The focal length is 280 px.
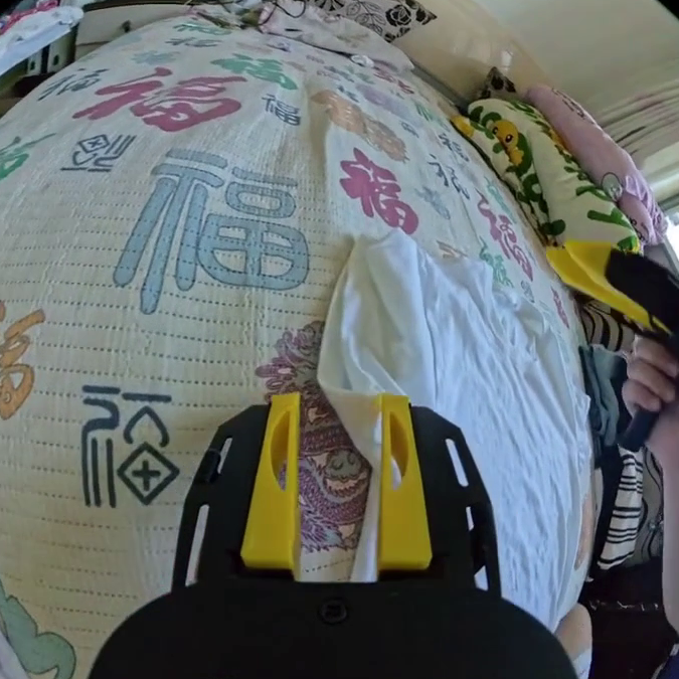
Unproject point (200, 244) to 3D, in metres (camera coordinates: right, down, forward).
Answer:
(-0.100, -0.072, 0.189)

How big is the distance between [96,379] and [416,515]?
0.562 ft

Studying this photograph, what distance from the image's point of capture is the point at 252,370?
177mm

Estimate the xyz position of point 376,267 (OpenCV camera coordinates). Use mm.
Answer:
(32, -65, 247)

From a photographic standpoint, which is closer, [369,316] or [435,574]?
[435,574]

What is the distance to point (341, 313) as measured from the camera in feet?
0.718

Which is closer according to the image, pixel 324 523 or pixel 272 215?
pixel 324 523

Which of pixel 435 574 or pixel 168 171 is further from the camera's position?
pixel 168 171

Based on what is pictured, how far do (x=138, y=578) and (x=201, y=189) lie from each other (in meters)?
0.276

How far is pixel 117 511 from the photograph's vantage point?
10.3cm

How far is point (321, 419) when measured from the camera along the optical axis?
18.9 centimetres

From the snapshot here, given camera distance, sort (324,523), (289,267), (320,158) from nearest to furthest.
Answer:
(324,523)
(289,267)
(320,158)

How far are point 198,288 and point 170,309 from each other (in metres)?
0.025

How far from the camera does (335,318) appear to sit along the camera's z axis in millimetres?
216

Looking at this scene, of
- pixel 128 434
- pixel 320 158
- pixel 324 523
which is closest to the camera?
pixel 128 434

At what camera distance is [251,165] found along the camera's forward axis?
0.246m

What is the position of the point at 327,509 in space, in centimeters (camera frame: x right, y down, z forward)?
(-0.9, 11.3, 16.7)

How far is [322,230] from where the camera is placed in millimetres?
257

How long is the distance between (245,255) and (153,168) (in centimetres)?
12.1

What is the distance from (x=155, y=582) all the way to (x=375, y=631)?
14.7cm

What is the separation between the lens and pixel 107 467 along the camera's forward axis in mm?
110

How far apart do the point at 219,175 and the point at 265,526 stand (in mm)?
269

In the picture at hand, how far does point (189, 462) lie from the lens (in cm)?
13.5
